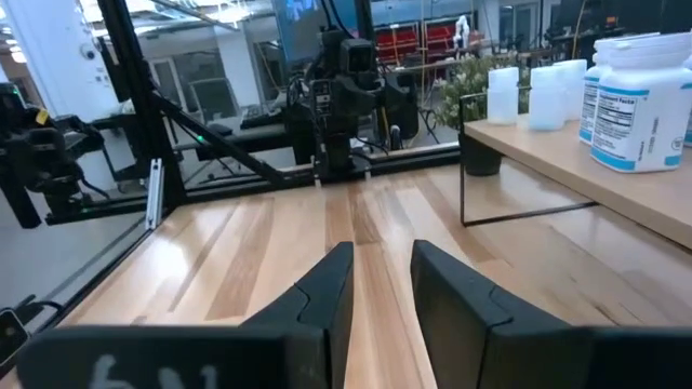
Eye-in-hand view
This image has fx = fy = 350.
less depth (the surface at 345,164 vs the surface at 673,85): The surface at 673,85
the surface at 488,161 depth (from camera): 66 cm
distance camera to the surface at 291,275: 44 cm
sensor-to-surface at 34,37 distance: 243 cm
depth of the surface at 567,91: 35 cm
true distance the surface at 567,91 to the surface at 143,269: 59 cm
